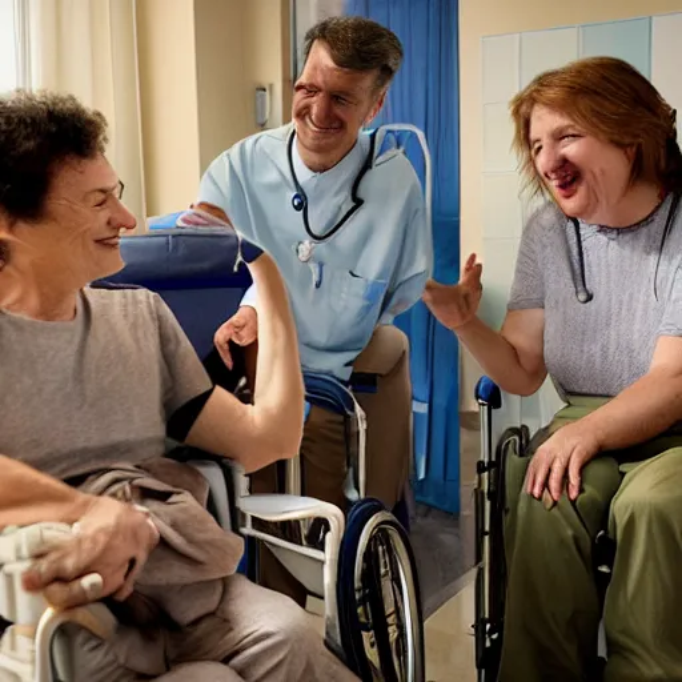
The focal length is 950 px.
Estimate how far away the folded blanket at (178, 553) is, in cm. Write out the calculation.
Edge pixels: (125, 464), (212, 613)
Real size: about 19.4 cm
Size in the image = sqrt((212 - 125)^2 + (613 - 464)^2) = 173 px
Distance = focal length * real size / size in the image = 950 * 19.4 / 173 = 106.5 cm
